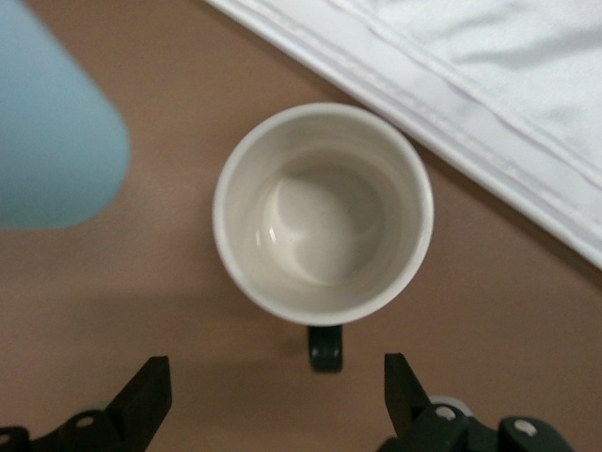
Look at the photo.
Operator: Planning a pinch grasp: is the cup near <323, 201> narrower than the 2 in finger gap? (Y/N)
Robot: N
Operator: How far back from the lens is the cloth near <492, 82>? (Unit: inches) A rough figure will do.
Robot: About 10 in from the camera.
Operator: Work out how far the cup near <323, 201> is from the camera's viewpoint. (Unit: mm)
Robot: Depth: 231 mm.
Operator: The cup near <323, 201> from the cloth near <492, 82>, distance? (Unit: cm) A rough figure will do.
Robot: roughly 14 cm
